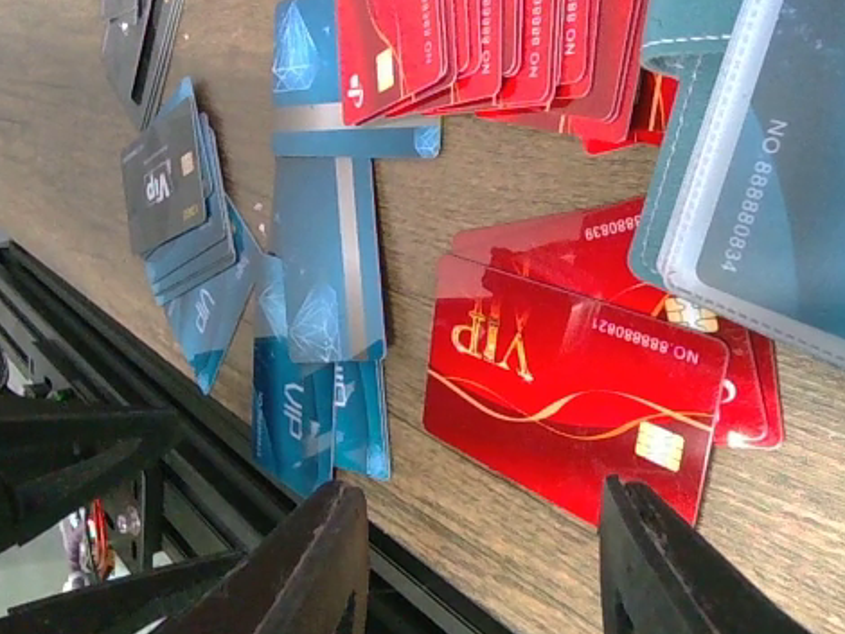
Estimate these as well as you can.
Input: If a divider is placed between the red card near column 565, row 390 and the blue card near column 324, row 228, on which side of it in the image does the red card near column 565, row 390 end up, right or left?
Output: right
Input: If a scanner bar swept this photo starting at its right side, which would it pass over sooner, the blue card near column 324, row 228 or the red card near column 565, row 390?
Output: the red card
